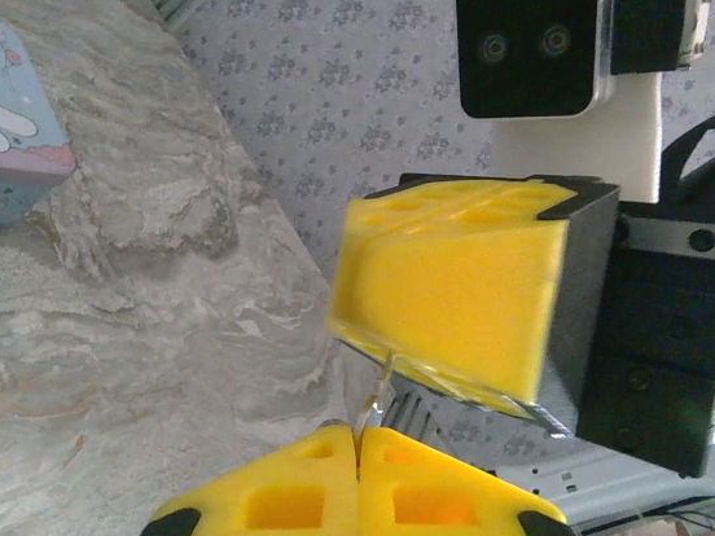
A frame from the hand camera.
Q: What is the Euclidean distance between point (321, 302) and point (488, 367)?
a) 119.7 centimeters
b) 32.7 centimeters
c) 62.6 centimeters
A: c) 62.6 centimeters
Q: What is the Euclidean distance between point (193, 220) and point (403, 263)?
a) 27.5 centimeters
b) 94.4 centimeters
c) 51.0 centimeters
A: c) 51.0 centimeters
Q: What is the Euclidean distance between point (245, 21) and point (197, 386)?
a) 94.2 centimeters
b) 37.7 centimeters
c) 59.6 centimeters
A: c) 59.6 centimeters
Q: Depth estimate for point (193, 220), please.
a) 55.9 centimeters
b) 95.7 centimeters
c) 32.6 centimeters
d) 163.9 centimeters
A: a) 55.9 centimeters
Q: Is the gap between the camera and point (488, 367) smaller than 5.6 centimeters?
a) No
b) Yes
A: a) No
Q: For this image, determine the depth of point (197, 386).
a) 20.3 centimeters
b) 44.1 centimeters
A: b) 44.1 centimeters
